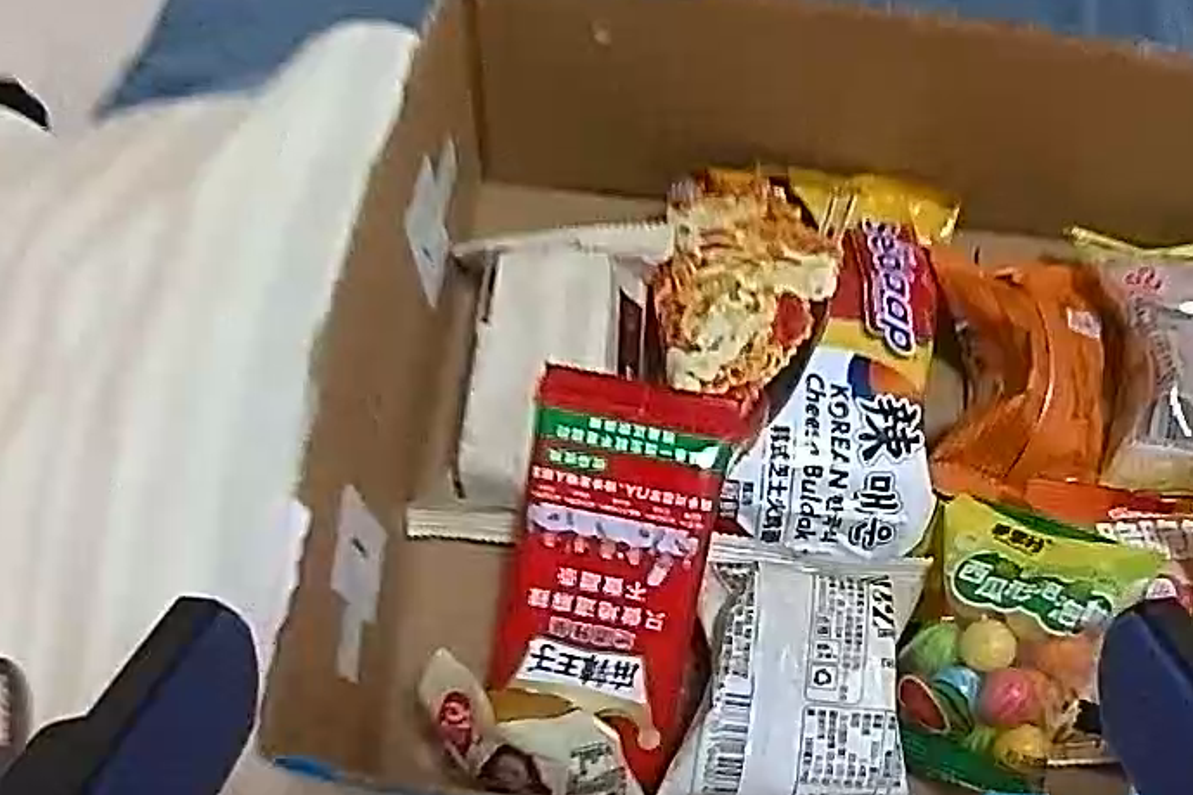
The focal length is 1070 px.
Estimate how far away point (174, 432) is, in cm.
33.8
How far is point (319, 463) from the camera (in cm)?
25.2
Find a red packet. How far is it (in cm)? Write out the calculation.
Location: (599, 624)
Edge pixels: (580, 705), (646, 385)
Span in pixels = sqrt((646 - 580)**2 + (705 - 385)**2) = 327 px
Physical span ~ 9.6 cm
Distance = focal length * physical span / span in pixels = 1070 * 9.6 / 327 = 31.4 cm
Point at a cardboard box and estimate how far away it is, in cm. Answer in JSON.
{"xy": [553, 101], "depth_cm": 36.9}
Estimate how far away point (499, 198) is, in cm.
40.1
